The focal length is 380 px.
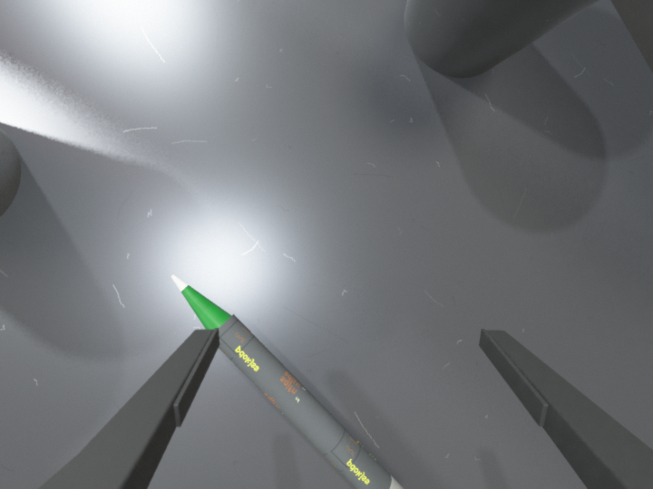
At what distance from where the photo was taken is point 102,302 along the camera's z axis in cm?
16.7

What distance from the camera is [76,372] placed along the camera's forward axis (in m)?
0.163

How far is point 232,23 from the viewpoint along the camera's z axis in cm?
18.9

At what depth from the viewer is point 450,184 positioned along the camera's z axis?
0.198m

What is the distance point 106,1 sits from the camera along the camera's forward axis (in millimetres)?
181

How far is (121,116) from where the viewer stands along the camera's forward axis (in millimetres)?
176

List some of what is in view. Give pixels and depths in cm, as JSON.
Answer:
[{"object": "marker", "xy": [289, 395], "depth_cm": 16.1}]

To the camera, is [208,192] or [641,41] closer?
[208,192]

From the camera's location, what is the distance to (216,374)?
0.562 feet

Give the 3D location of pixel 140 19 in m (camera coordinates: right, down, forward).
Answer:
(-0.090, -0.109, 0.182)

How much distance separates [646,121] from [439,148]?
0.429 ft

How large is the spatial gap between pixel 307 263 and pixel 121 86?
0.122 metres

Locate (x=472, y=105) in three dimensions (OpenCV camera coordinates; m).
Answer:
(0.079, -0.076, 0.204)

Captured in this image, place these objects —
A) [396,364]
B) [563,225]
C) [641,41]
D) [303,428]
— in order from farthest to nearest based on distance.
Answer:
[641,41]
[563,225]
[396,364]
[303,428]

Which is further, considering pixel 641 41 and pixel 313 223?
pixel 641 41

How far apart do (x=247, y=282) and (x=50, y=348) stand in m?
0.087

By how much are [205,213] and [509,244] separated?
0.156m

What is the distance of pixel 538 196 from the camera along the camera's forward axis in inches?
8.06
